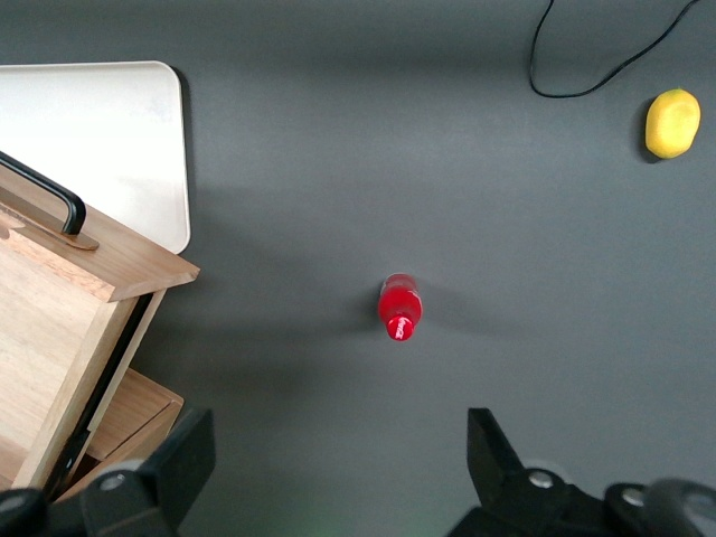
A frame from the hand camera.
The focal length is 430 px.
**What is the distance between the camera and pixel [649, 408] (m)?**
0.628 metres.

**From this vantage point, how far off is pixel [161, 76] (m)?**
0.591 metres.

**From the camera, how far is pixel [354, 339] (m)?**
0.637 metres.

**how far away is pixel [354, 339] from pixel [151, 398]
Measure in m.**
0.310 metres.

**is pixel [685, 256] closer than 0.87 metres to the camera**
Yes.

